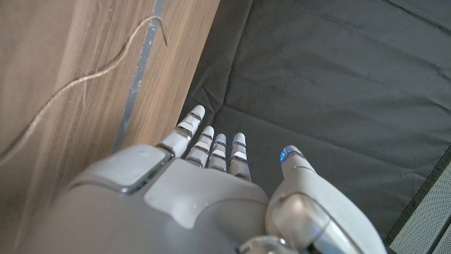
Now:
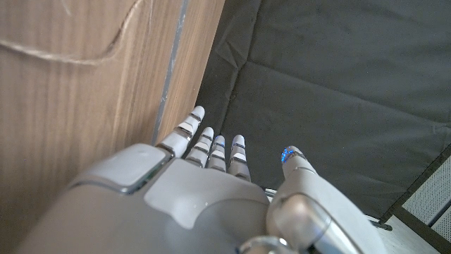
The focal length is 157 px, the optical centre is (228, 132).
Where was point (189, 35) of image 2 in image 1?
[150, 93]
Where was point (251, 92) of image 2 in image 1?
[227, 134]
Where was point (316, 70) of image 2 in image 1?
[288, 116]
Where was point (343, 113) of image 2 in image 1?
[317, 157]
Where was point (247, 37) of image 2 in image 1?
[223, 84]
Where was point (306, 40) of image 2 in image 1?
[277, 90]
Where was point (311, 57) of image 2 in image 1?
[283, 105]
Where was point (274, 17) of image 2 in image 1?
[247, 69]
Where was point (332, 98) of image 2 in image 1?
[306, 143]
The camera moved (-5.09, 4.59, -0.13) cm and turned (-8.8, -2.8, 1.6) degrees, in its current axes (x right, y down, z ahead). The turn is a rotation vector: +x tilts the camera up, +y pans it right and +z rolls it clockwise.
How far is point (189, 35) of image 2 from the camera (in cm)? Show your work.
Match in image 1: (150, 93)
Lens distortion: small, but non-square pixels can throw off triangulation
Depth by eye: about 23.4 cm
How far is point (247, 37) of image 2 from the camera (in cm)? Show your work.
Match in image 1: (223, 84)
Lens distortion: small, but non-square pixels can throw off triangulation
Depth by eye: about 42.8 cm
